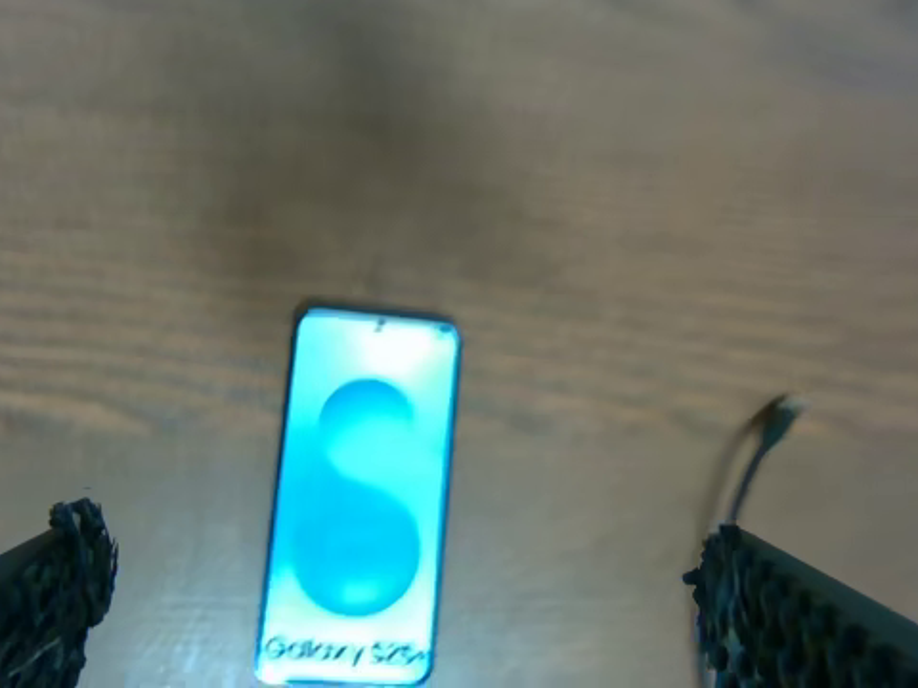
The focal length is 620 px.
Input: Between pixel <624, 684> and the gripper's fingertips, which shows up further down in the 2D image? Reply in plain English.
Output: In the 2D image, pixel <624, 684> appears further down.
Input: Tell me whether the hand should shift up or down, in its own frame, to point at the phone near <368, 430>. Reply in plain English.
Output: To aim directly at the phone near <368, 430>, the end effector must shift, in its own frame, down.
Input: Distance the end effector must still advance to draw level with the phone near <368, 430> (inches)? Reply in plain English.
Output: Projected onto the approach axis, the distance from the fingertips to the phone near <368, 430> comes to 6.2 inches.
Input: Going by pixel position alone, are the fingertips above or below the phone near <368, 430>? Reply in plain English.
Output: In the image, the fingertips are below the phone near <368, 430>.
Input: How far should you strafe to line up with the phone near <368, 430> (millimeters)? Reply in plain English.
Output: Laterally, the phone near <368, 430> lies away from the gripper tips by 15 millimeters left.
